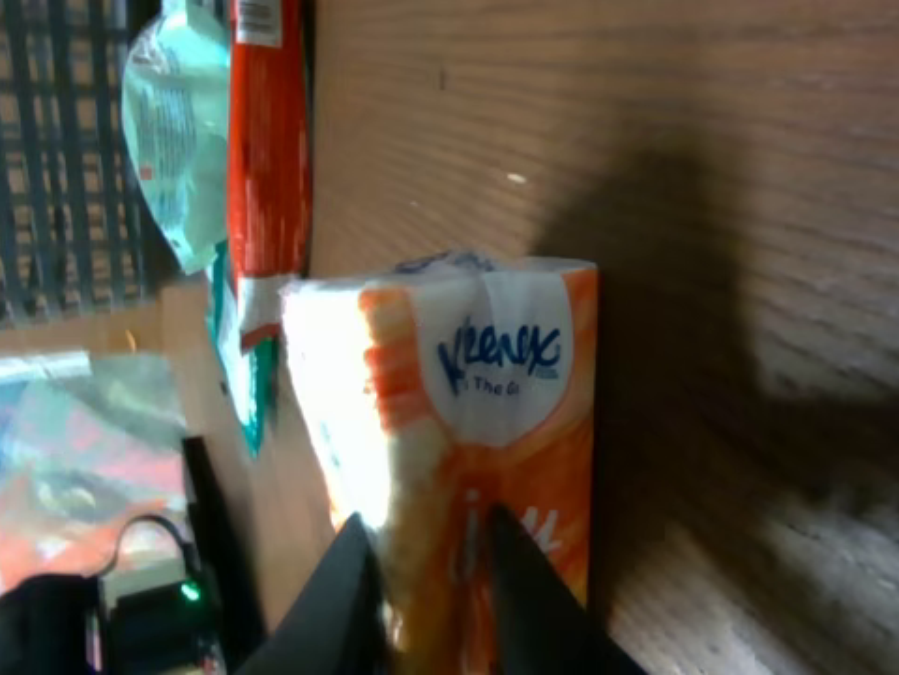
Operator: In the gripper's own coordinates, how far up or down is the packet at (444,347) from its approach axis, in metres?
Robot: Up 0.038 m
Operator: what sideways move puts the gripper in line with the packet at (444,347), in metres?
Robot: Right 0.003 m
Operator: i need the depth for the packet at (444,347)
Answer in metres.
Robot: 0.077 m
